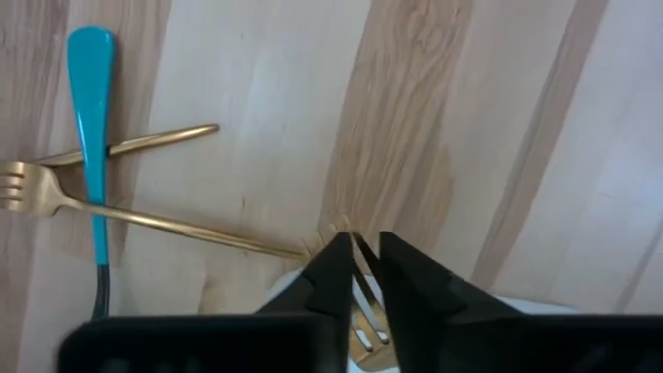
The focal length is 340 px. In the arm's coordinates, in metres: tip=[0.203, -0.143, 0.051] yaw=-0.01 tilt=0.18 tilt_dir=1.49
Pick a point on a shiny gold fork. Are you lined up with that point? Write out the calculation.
Shiny gold fork: pixel (33, 196)
Going straight down, the gripper lands at: (354, 208)
Gap right in the picture ≈ -0.157 m
Gap up in the picture ≈ 0.007 m
Picture right, in the arm's axes = (cos(yaw), sin(yaw)) = (cos(-0.01), sin(-0.01)) = (1.000, -0.010)
Picture up, in the arm's axes = (-sin(yaw), cos(yaw)) = (0.010, 1.000)
Move = gap right * picture right + gap up * picture up = -0.157 * (1.000, -0.010) + 0.007 * (0.010, 1.000) = (-0.157, 0.009) m
Goal = tip + move = (0.203, -0.143) + (-0.157, 0.009) = (0.046, -0.134) m
Length of the move = sqrt((-0.157)^2 + 0.009^2) = 0.157 m
Lined up (within 0.02 m)? 0.157 >= 0.02, so no
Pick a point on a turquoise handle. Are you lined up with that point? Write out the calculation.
Turquoise handle: pixel (90, 46)
Going straight down, the gripper lands at: (354, 208)
Gap right in the picture ≈ -0.118 m
Gap up in the picture ≈ 0.076 m
Picture right, in the arm's axes = (cos(yaw), sin(yaw)) = (cos(-0.01), sin(-0.01)) = (1.000, -0.010)
Picture up, in the arm's axes = (-sin(yaw), cos(yaw)) = (0.010, 1.000)
Move = gap right * picture right + gap up * picture up = -0.118 * (1.000, -0.010) + 0.076 * (0.010, 1.000) = (-0.117, 0.077) m
Goal = tip + move = (0.203, -0.143) + (-0.117, 0.077) = (0.086, -0.066) m
Length of the move = sqrt((-0.117)^2 + 0.077^2) = 0.140 m
Lined up (within 0.02 m)? 0.140 >= 0.02, so no
